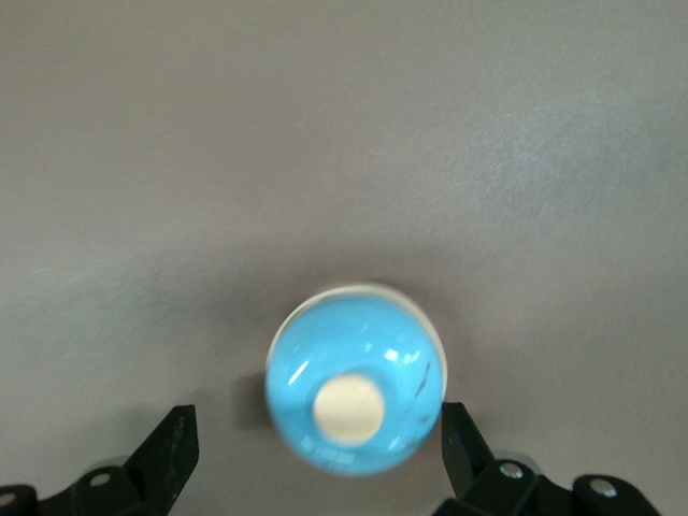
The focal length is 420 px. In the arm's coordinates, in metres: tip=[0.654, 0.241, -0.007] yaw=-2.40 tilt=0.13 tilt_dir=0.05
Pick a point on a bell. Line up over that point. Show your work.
Bell: pixel (355, 396)
Going straight down, the gripper lands at: (319, 411)
Gap right in the image ≈ 0.018 m
Gap up in the image ≈ 0.019 m
Image right, in the arm's axes = (cos(yaw), sin(yaw)) = (cos(-2.40), sin(-2.40)) = (-0.737, -0.675)
Image up, in the arm's axes = (-sin(yaw), cos(yaw)) = (0.675, -0.737)
Move = gap right × image right + gap up × image up = 0.018 × (-0.737, -0.675) + 0.019 × (0.675, -0.737) = (0.000, -0.026) m
Goal = tip + move = (0.654, 0.241) + (0.000, -0.026) = (0.654, 0.215) m
Distance to move = √(0.000² + (-0.026)²) = 0.026 m
Lined up before the move (within 0.02 m)? 0.026 ≥ 0.02, so no
